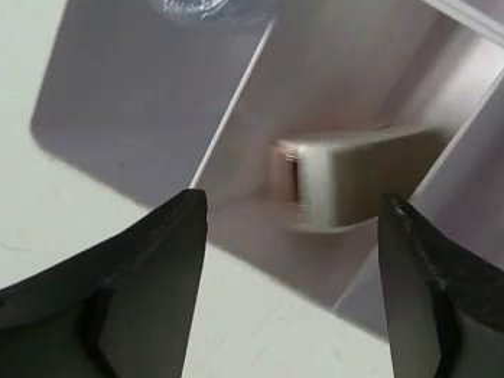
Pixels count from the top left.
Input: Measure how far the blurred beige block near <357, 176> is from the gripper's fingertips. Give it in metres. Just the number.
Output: 0.024
